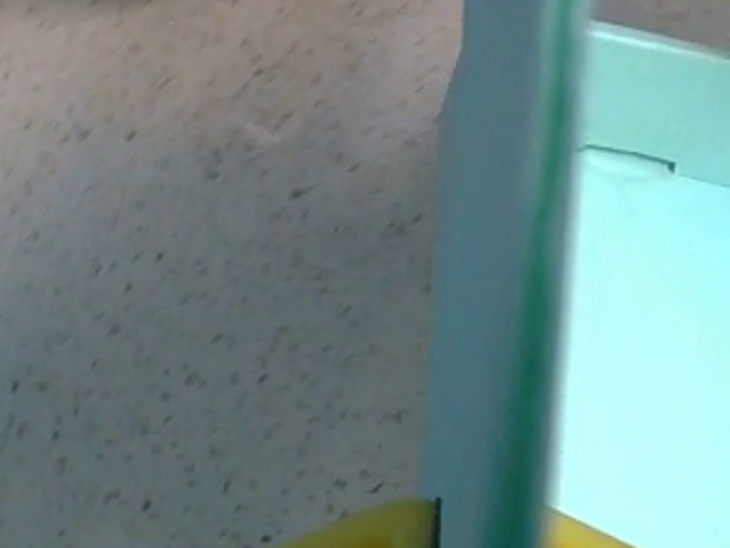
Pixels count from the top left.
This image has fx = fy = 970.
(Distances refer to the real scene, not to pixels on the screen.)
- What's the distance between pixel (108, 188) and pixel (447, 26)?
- Straight line: 5.3 inches.
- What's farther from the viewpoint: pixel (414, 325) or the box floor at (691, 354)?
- The more distant is pixel (414, 325).
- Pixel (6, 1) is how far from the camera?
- Approximately 15.4 inches.
